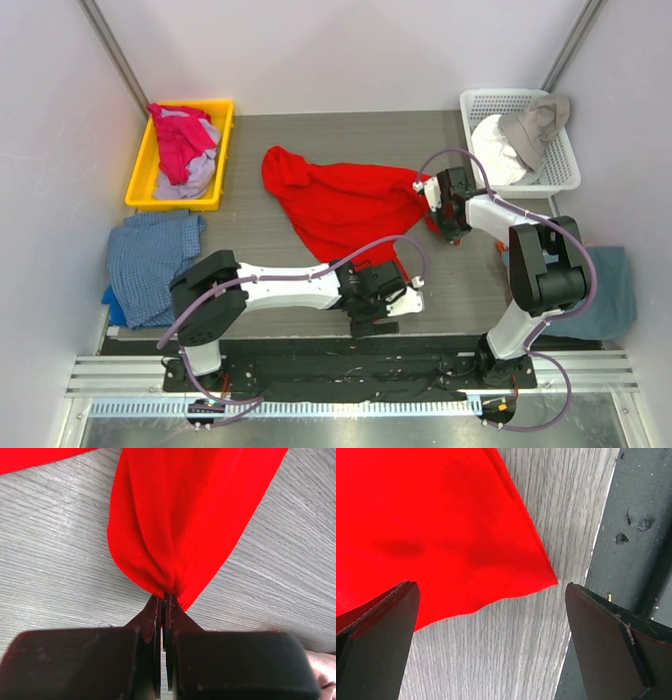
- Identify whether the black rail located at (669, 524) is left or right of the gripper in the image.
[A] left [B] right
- [B] right
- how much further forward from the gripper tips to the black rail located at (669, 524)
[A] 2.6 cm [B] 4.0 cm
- [A] 2.6 cm
